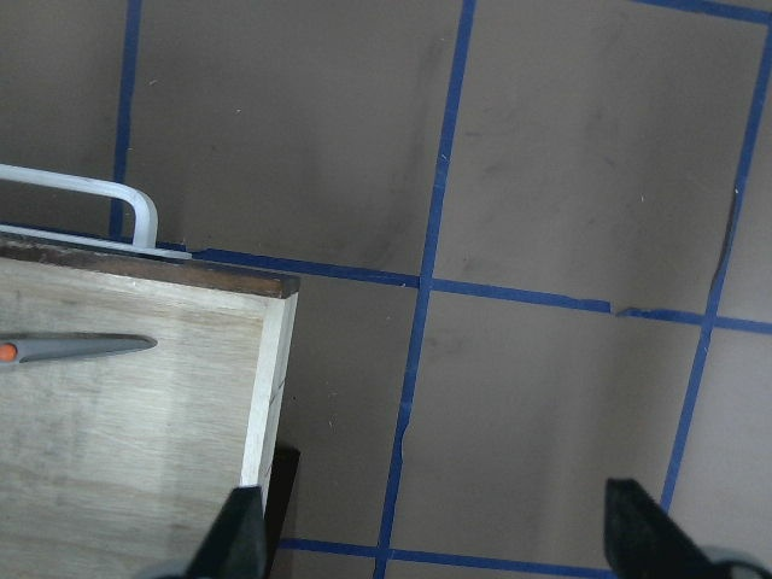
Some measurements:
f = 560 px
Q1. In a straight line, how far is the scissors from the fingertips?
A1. ~28 centimetres.

